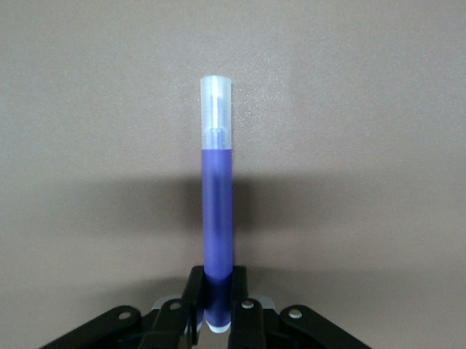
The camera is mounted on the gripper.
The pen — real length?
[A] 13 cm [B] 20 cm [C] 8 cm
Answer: [A]
